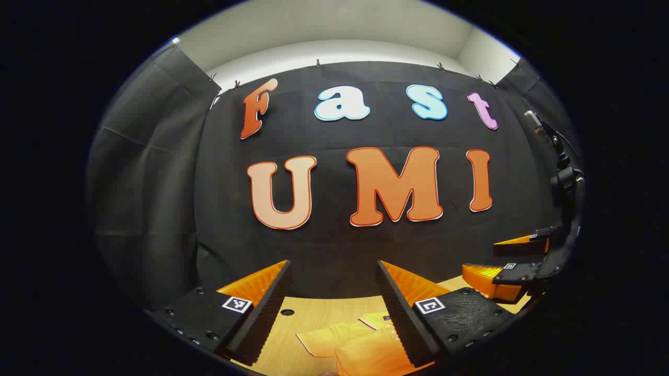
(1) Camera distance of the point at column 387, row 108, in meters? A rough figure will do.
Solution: About 0.62 meters.
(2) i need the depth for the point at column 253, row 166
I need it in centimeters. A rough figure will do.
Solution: It's about 65 centimeters away.
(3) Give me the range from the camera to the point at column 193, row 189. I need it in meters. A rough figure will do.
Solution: Around 0.62 meters.
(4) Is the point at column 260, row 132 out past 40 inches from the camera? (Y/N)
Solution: N
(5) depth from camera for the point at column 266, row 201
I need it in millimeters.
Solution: 640 millimeters, roughly.
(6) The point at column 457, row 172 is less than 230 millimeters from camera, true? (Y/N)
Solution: N
